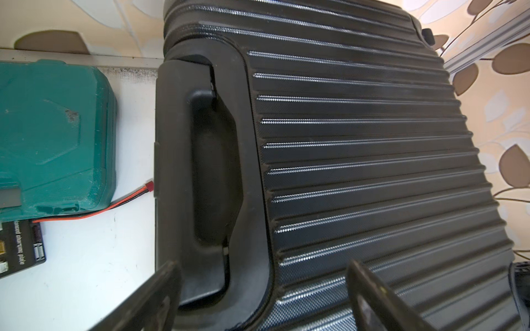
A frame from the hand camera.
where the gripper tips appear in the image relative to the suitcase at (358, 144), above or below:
below
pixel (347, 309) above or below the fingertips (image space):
below
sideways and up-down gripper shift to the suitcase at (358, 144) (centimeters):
right 8.9 and up 2.5
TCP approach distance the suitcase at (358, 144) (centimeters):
10.3
